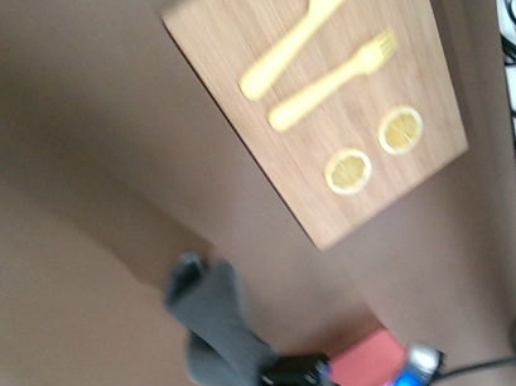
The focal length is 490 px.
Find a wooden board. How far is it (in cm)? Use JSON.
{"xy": [228, 23], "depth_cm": 43.4}
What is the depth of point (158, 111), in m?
0.469
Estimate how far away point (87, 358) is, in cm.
61.8
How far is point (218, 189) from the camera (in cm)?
54.8
